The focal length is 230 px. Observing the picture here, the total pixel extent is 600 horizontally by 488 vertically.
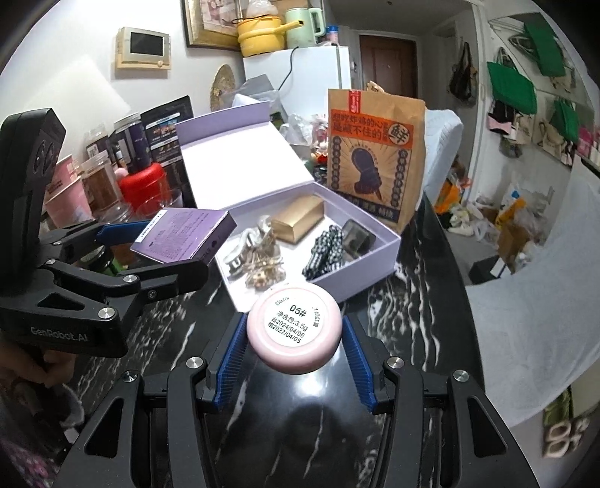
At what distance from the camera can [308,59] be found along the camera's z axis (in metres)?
0.760

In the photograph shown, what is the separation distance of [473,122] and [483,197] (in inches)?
26.35

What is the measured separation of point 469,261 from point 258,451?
1.634 m

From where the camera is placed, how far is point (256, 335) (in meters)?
0.104

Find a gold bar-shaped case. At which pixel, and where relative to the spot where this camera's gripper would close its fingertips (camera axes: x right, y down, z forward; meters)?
[298,222], offset (0.004, -0.090, 0.232)

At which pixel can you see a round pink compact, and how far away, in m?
(294, 330), 0.104 m

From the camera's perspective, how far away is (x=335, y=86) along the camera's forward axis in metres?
0.832

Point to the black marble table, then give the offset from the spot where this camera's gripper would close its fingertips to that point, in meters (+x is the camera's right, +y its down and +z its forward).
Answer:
[420,308], offset (0.158, 0.030, 0.129)

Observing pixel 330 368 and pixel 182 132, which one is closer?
pixel 330 368

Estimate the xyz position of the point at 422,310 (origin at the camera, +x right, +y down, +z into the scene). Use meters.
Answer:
(0.162, 0.069, 0.256)

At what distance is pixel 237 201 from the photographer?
15.03 inches

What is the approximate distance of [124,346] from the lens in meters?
0.063

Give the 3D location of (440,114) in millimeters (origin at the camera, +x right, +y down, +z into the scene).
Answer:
(482, -471, 547)

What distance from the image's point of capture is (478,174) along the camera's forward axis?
1385mm

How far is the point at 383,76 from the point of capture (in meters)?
2.596

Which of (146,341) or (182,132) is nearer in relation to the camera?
(146,341)

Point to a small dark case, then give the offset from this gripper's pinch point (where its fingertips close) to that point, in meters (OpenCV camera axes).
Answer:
[356,235], offset (0.085, -0.066, 0.187)

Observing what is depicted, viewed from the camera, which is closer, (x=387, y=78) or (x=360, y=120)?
(x=360, y=120)

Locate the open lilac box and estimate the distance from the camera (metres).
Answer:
(379, 259), 0.275 metres

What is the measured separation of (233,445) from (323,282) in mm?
195

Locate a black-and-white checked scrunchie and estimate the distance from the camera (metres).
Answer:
(324, 253), 0.295 metres

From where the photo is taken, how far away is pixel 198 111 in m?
0.742
